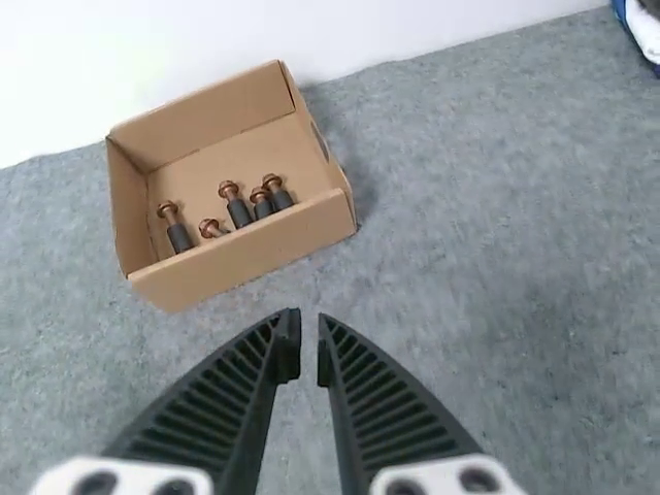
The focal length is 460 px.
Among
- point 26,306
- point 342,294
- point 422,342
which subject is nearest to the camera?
point 422,342

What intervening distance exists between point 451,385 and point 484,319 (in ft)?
0.19

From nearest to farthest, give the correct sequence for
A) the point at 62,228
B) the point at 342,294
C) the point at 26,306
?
the point at 342,294, the point at 26,306, the point at 62,228

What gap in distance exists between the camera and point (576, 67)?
48.0 centimetres

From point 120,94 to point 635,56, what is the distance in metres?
0.55

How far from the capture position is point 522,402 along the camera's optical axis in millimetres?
331

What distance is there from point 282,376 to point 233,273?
0.29 meters

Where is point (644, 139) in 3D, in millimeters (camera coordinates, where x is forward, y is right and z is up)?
(422, 275, 98)

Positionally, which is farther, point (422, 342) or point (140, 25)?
point (140, 25)

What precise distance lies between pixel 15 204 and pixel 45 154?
74 mm

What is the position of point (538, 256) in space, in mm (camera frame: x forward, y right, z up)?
(384, 164, -7)

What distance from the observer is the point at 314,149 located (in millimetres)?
487

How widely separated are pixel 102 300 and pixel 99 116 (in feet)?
0.74

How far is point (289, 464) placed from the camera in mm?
338

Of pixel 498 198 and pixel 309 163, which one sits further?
pixel 309 163

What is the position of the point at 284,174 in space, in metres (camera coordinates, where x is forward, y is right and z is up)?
(0.476, -0.057, 0.075)

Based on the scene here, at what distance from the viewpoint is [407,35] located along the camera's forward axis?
20.39 inches

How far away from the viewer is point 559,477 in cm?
30.5

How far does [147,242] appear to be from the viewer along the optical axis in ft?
1.46

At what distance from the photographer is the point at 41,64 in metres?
0.47

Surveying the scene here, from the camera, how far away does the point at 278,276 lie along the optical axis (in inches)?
16.49

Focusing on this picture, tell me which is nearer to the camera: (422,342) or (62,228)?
(422,342)
